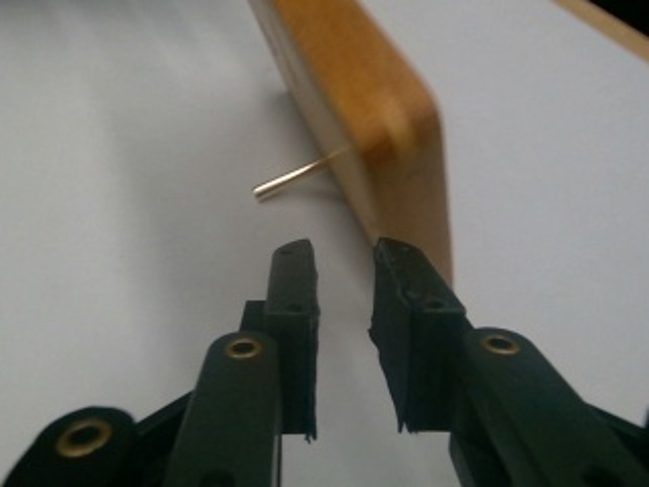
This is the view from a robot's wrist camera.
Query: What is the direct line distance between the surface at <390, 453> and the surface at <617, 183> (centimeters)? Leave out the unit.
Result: 22.3
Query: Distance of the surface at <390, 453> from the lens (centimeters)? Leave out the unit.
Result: 16.4
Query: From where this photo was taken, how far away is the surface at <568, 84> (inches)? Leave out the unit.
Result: 13.3
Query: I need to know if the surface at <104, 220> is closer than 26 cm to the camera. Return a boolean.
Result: True
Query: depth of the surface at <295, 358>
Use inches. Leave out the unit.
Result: 3.0
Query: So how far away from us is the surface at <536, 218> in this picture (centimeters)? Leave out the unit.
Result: 24.8
